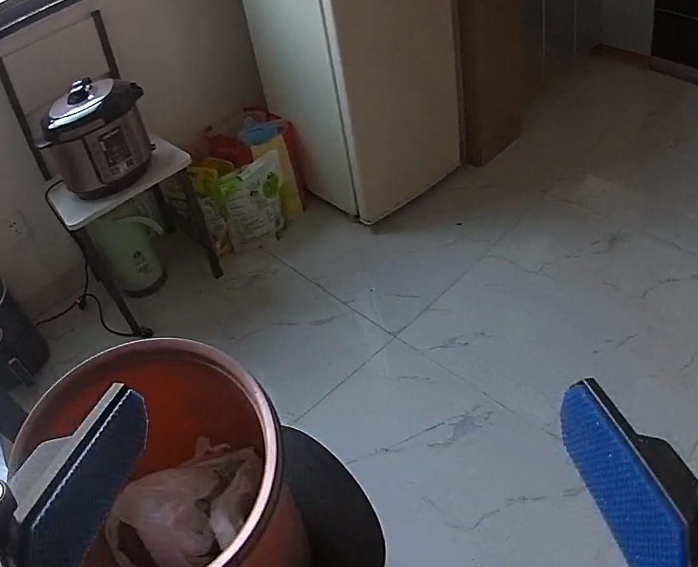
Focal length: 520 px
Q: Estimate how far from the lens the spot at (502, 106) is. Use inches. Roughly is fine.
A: Somewhere near 70 inches.
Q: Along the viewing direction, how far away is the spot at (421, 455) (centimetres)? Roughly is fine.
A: It's 109 centimetres away.
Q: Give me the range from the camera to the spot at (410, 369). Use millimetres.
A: Close to 1264 millimetres.
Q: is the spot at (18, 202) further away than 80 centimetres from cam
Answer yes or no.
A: Yes
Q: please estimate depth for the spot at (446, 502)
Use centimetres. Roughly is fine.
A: I'd say 100 centimetres.
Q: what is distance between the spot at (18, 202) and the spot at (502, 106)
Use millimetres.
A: Estimated: 1731 millimetres.
